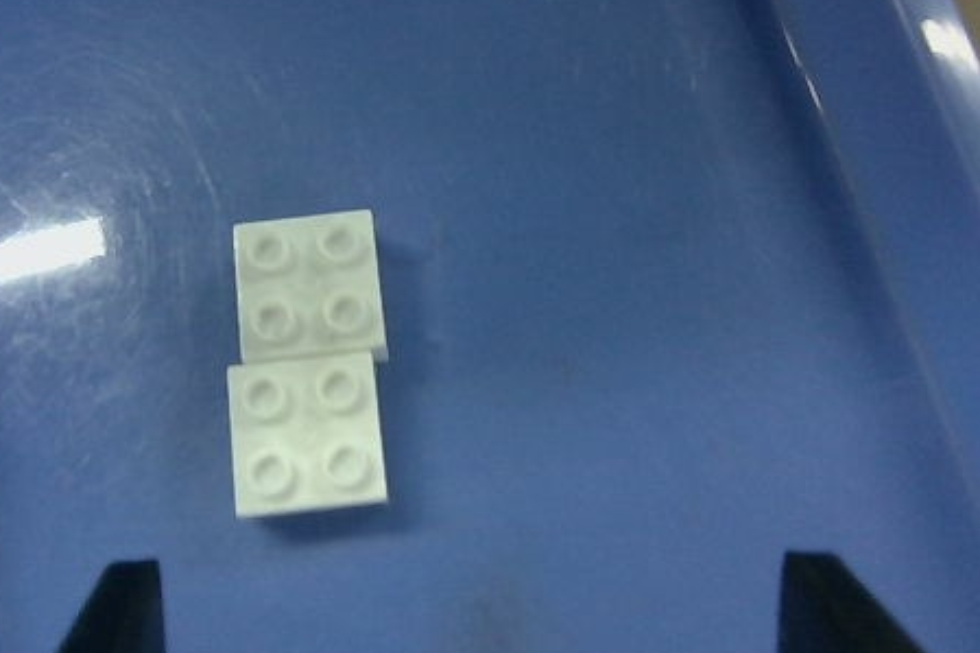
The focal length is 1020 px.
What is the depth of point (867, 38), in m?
0.238
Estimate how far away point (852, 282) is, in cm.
24.3
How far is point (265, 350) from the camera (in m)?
0.225
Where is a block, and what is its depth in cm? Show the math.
Pixel: (306, 431)
Opposite edges: (296, 361), (312, 509)
Size in the image = sqrt((312 - 296)^2 + (509 - 361)^2) = 149 px
Actual size: about 3.2 cm
Depth = focal length * actual size / size in the image = 1020 * 3.2 / 149 = 21.9 cm
